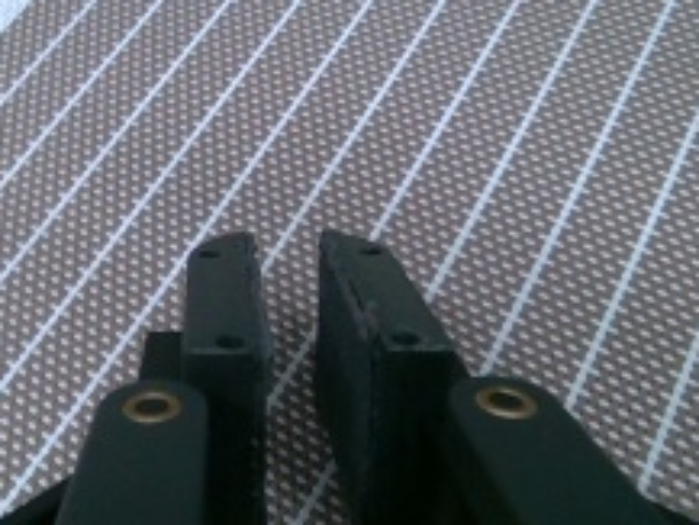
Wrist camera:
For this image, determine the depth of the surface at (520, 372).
Estimated at 11.7 cm.
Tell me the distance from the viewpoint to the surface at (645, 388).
The camera is 11.8 cm from the surface at (645, 388).
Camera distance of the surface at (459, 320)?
Roughly 12.0 cm.
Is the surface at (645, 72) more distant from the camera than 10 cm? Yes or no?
Yes
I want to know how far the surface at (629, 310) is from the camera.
Somewhere near 12.3 cm.
